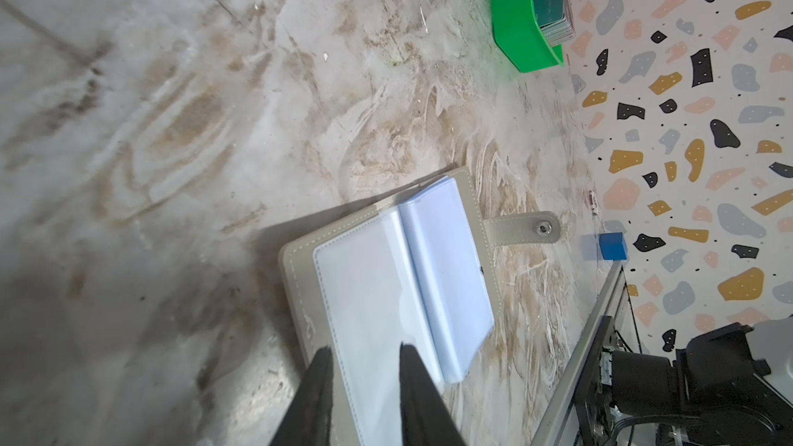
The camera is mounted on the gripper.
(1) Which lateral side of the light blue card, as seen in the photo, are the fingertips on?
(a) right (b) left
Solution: b
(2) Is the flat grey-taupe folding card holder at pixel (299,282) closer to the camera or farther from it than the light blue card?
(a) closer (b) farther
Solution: a
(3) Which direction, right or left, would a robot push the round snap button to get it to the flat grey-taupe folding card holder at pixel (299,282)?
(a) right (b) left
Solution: b
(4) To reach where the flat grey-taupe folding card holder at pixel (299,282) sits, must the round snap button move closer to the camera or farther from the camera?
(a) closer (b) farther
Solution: a
